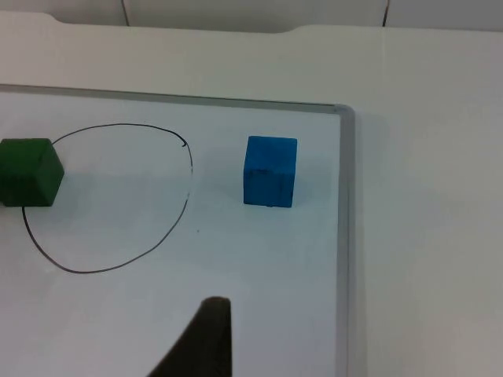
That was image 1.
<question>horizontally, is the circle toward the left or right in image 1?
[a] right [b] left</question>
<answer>b</answer>
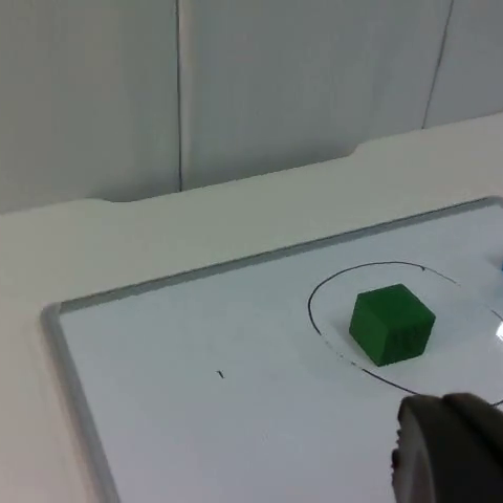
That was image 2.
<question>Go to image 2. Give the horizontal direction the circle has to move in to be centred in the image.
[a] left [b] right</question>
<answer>a</answer>
